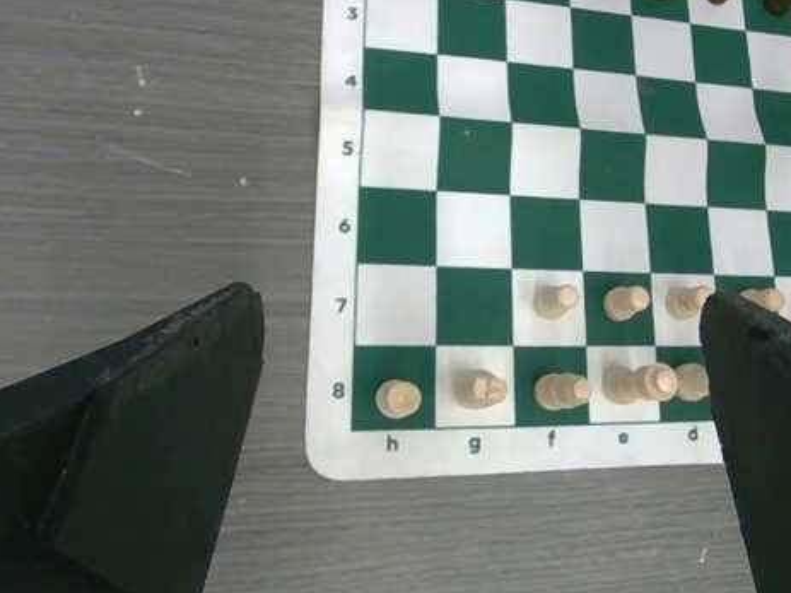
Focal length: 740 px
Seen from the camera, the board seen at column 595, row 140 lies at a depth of 382mm.
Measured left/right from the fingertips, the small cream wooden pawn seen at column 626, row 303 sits 67mm right.
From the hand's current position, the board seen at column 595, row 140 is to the right.
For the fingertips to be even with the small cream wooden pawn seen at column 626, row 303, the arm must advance 112mm.
